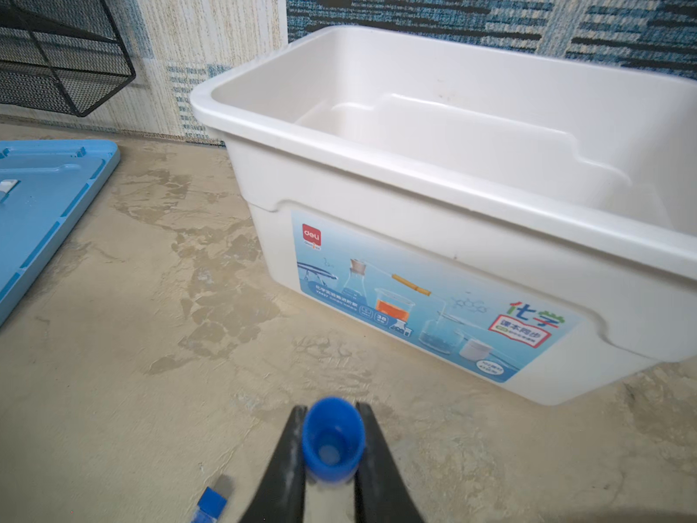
From the lens, the blue-capped test tube seen at (x=333, y=443) is about 0.087 m away.
The distance between the lens and the spot at pixel (x=75, y=392) is 0.221 m.
Relative to the camera, the spot at pixel (x=157, y=254) sits at a depth of 0.316 m.
Of the two, the spot at pixel (x=475, y=449) and the spot at pixel (x=365, y=116), the farther is the spot at pixel (x=365, y=116).
Between the spot at pixel (x=549, y=452) and the spot at pixel (x=398, y=45), the nearer to the camera turns out to be the spot at pixel (x=549, y=452).
